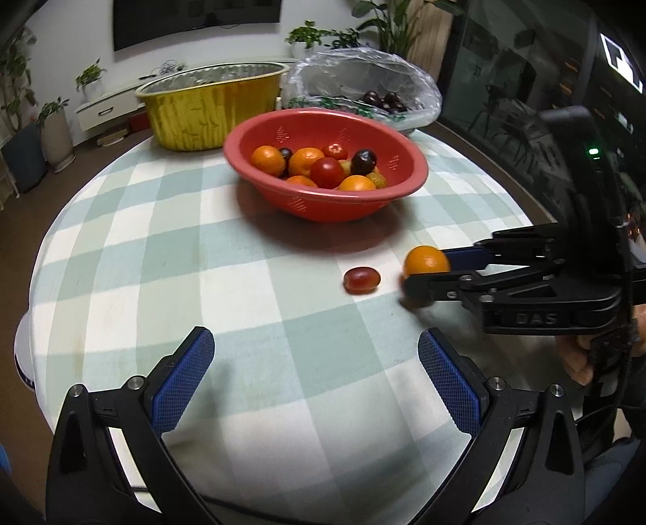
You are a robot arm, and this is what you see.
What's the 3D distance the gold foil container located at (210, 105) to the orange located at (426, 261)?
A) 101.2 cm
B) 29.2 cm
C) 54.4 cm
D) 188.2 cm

B

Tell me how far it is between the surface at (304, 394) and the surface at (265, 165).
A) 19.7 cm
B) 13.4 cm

A

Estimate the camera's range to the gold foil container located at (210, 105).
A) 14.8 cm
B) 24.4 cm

B

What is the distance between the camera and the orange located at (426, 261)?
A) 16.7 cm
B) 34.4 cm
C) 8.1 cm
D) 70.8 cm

A

